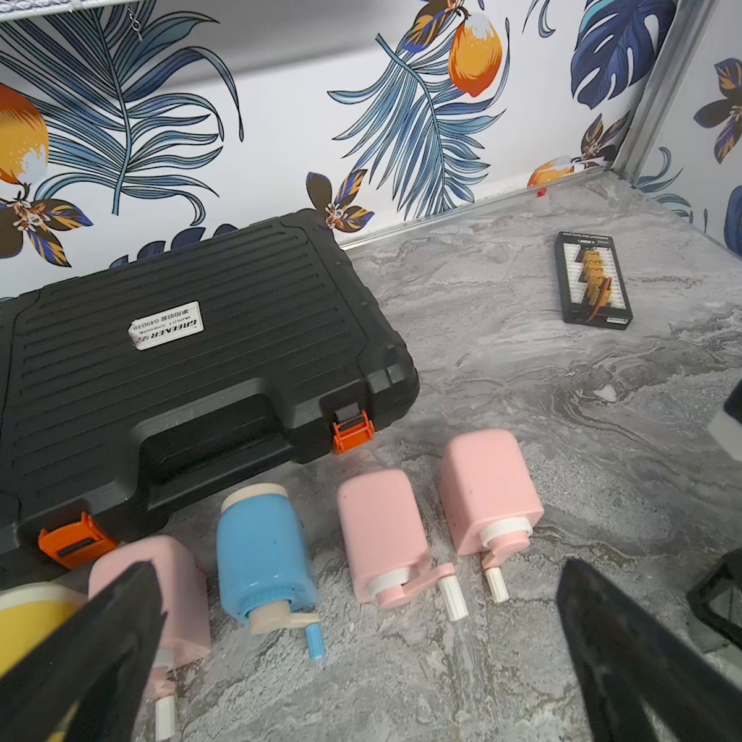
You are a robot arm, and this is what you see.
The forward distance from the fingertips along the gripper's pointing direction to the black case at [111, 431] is 8.0 in.
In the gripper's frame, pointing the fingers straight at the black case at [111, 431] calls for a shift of 7.7 in left and 4.4 in down.
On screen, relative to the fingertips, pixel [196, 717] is lower.
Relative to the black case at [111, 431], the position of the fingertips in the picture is lower.
